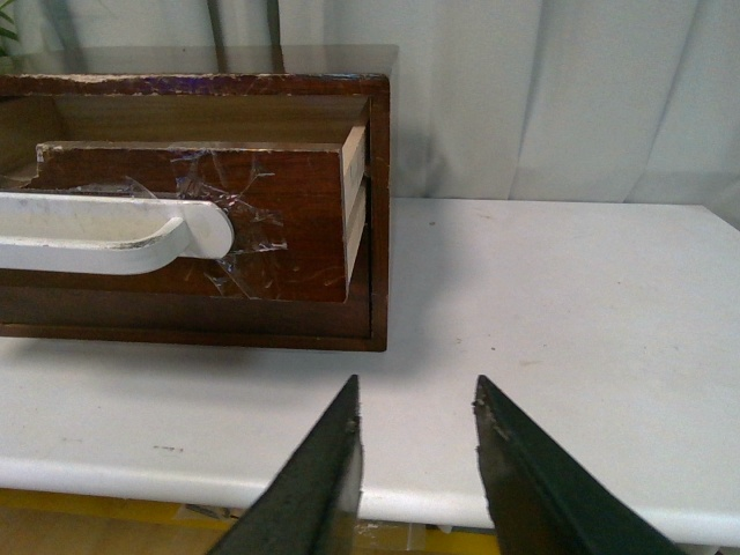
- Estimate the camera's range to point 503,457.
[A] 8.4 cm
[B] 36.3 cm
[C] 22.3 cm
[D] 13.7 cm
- [A]
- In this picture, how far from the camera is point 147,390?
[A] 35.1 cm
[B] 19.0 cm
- [A]
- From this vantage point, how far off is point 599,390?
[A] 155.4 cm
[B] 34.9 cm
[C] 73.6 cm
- [B]
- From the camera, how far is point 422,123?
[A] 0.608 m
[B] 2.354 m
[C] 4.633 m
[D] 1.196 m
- [A]
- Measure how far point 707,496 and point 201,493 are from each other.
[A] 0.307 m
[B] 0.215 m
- [A]
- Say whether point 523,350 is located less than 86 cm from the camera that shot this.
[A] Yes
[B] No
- [A]
